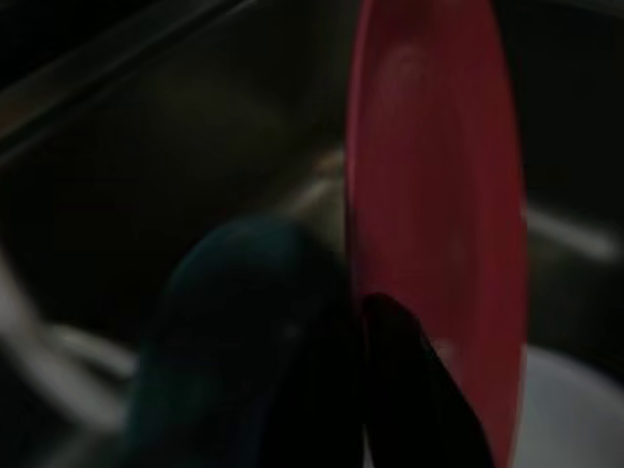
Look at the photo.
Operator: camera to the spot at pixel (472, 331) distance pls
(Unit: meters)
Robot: 0.220 m
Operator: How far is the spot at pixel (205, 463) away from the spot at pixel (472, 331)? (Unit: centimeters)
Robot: 12.5 cm
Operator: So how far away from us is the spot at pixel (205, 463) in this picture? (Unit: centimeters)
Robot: 13.7 cm
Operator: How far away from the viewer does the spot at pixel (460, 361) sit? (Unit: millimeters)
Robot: 211 mm
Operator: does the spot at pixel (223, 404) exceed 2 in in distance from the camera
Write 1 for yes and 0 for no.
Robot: 1
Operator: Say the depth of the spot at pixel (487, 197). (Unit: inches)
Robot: 9.2 in
